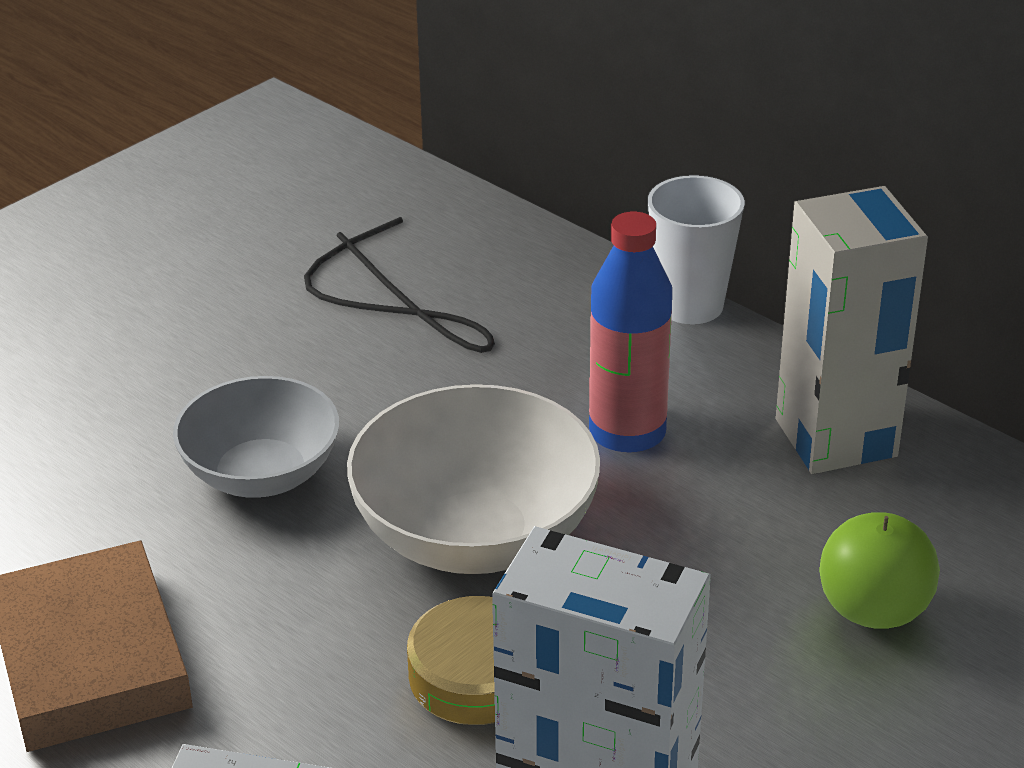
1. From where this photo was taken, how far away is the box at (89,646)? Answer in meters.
1.25 m.
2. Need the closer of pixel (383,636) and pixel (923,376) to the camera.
Pixel (383,636).
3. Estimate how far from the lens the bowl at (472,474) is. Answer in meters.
1.41 m.
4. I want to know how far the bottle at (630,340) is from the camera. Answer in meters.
1.38 m.
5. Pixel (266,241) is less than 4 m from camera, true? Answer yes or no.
Yes.
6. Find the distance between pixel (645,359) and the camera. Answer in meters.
1.39 m.
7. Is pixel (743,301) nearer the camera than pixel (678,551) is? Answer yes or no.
No.
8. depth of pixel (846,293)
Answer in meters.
1.33 m.
